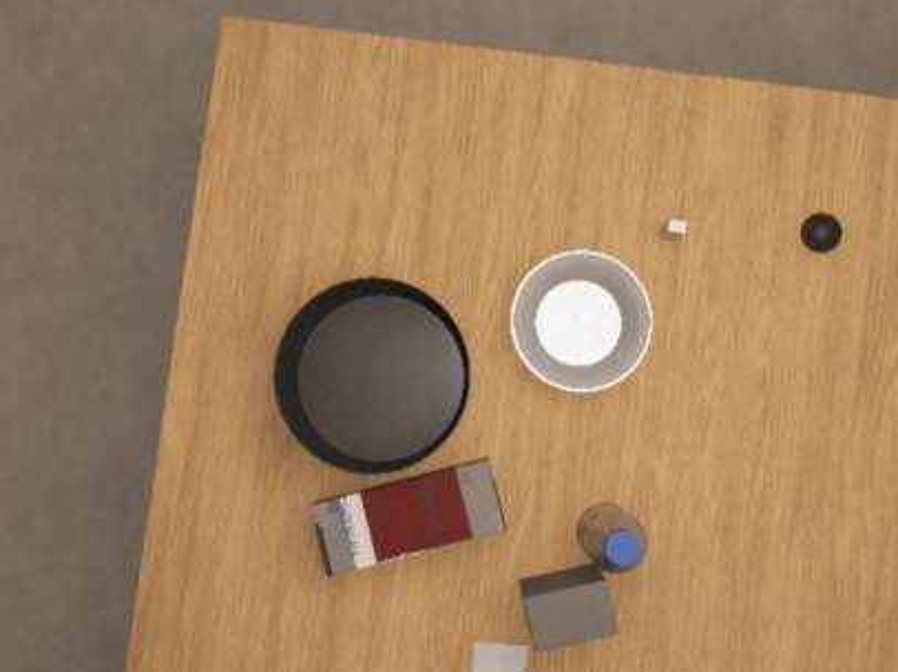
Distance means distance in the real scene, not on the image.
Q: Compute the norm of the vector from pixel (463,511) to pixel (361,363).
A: About 0.181 meters
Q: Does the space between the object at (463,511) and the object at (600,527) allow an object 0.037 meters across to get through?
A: Yes
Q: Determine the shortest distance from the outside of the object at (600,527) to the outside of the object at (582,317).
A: About 0.108 meters
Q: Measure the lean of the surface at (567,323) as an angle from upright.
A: About 90°
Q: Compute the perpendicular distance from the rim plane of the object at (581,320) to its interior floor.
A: About 0.033 meters
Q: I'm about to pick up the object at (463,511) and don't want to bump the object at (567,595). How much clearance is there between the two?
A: About 0.054 meters
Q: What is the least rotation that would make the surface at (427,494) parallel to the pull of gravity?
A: About 90°
